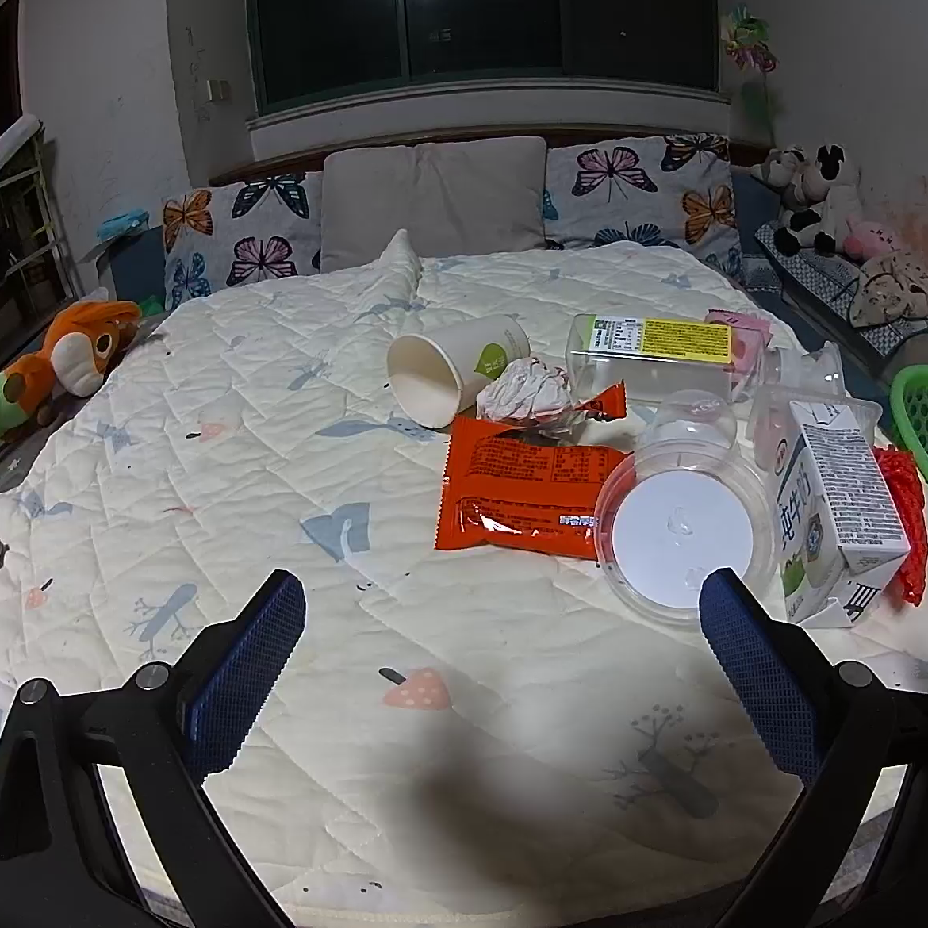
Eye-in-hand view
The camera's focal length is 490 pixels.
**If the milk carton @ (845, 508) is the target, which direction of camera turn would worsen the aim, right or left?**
Left

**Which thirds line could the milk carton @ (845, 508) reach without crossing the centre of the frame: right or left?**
Right

